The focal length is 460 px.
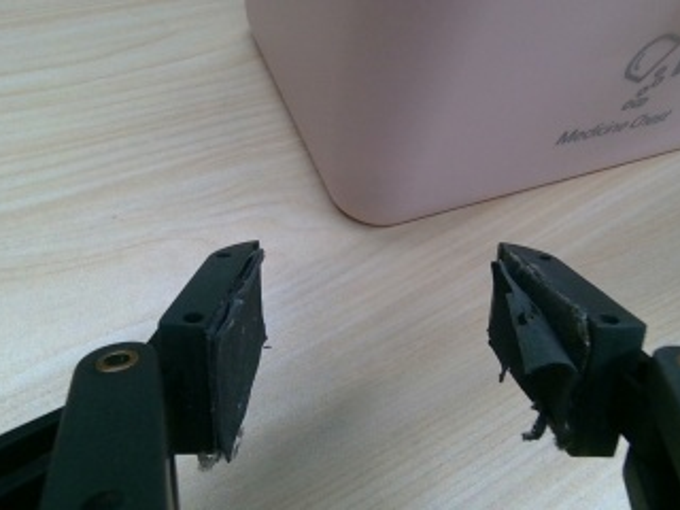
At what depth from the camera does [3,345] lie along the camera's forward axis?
0.138m

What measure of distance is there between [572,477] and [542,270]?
8.4 centimetres

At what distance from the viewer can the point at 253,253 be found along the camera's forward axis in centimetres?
9.4

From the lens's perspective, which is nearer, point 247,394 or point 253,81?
point 247,394

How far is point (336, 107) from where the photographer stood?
14.2cm

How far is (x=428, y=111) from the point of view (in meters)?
0.126

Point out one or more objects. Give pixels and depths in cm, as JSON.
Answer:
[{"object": "pink box", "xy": [530, 96], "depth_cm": 13.6}]

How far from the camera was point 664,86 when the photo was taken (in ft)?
0.526

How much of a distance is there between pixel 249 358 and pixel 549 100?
11.8 cm

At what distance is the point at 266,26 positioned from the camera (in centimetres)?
19.2

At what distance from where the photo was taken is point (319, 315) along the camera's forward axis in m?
0.155

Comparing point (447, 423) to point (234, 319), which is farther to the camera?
point (447, 423)

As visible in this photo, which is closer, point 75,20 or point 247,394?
point 247,394

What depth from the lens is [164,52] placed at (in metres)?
0.218

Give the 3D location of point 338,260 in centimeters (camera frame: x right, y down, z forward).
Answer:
(0.0, 0.2, 16.8)

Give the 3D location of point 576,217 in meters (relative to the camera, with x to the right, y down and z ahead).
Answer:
(0.099, -0.016, 0.192)

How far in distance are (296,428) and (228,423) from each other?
64mm

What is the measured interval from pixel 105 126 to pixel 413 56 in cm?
13.8
